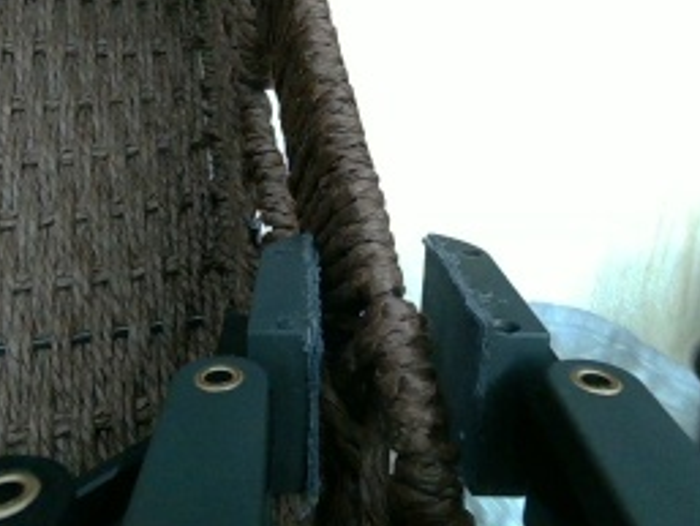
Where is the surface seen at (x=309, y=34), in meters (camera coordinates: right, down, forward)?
(-0.009, -0.051, 0.129)

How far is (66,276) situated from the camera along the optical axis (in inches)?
7.49

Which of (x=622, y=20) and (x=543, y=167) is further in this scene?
(x=622, y=20)

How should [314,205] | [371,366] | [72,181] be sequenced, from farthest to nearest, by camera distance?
[72,181] → [314,205] → [371,366]

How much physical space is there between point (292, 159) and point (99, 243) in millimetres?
93

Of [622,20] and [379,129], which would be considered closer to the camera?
[379,129]

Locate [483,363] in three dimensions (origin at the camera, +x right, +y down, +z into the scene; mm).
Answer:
(17, 13, 76)

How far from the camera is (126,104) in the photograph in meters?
0.215

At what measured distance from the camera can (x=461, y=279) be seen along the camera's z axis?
89 mm

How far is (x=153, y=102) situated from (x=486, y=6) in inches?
7.09

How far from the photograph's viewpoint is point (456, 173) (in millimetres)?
250

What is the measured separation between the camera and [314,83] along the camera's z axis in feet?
0.399

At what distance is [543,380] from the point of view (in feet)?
0.241

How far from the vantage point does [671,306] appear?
24.4cm

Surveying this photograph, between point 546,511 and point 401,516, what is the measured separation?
0.019 meters

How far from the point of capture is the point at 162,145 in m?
0.213

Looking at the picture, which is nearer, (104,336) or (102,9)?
(104,336)

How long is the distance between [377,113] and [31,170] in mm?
138

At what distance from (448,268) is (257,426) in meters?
0.043

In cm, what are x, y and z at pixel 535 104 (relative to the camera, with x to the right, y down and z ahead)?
(8.6, -7.4, 27.8)

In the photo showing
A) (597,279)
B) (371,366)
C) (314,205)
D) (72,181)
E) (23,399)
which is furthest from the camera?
(597,279)

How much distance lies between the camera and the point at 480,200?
0.808 ft

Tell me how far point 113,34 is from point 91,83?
0.024 meters
